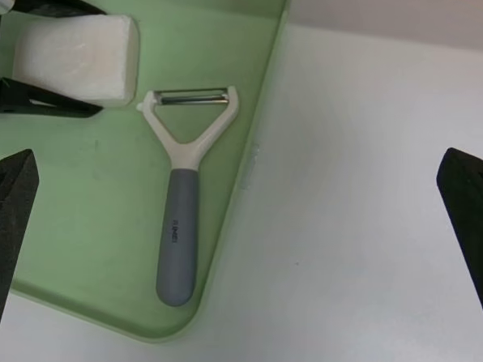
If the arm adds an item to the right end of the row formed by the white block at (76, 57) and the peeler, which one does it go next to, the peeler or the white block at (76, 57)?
The peeler.
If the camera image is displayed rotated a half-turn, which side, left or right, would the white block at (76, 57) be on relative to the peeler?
Right.
